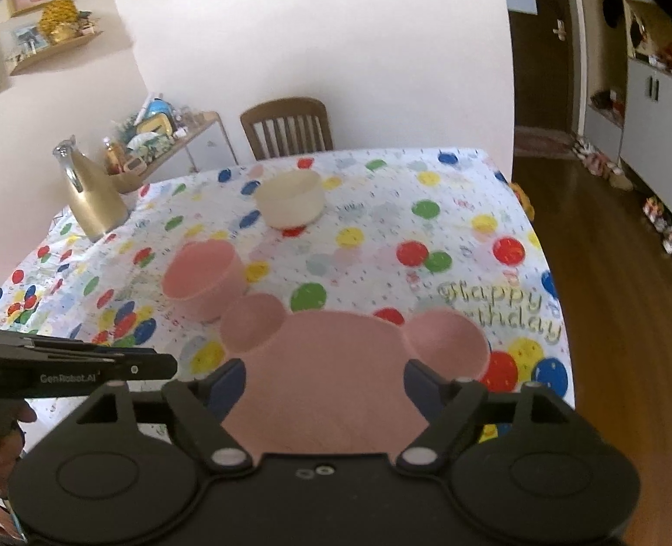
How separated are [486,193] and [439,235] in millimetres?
143

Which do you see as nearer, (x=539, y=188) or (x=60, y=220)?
(x=60, y=220)

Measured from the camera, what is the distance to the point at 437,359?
241mm

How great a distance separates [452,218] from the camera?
17.51 inches

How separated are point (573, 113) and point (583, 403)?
2.656 meters

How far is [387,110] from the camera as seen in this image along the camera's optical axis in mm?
1202

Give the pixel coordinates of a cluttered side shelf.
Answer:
(159, 132)

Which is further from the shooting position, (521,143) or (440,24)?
(521,143)

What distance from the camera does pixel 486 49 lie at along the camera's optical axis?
0.921 m

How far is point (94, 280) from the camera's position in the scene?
0.548 metres

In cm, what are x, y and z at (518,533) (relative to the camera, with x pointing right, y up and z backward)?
(2.8, -3.9, -3.1)

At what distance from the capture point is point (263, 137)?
1.383 meters

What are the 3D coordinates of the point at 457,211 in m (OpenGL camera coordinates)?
(0.183, 0.094, -0.457)

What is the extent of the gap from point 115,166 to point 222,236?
2.515 feet

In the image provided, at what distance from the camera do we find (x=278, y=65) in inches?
44.72

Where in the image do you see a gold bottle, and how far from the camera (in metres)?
(90, 193), 0.618 metres

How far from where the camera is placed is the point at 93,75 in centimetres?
90.7

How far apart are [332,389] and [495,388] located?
0.489ft

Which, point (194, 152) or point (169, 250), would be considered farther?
point (194, 152)
